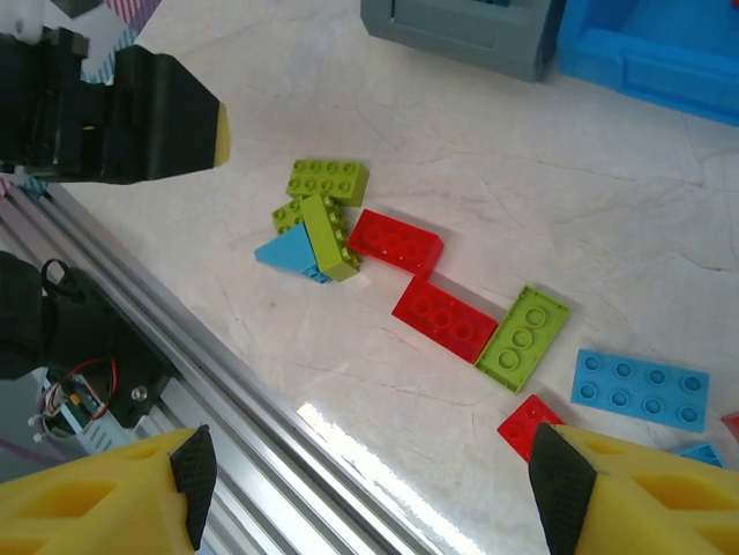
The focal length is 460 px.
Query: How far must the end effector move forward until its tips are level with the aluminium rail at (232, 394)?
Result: The aluminium rail at (232, 394) is 8.9 inches ahead.
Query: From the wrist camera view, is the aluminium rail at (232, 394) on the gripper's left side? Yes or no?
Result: Yes.
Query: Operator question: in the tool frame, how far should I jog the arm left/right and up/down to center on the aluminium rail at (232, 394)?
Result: Move 4.4 inches left and 7.1 inches down.
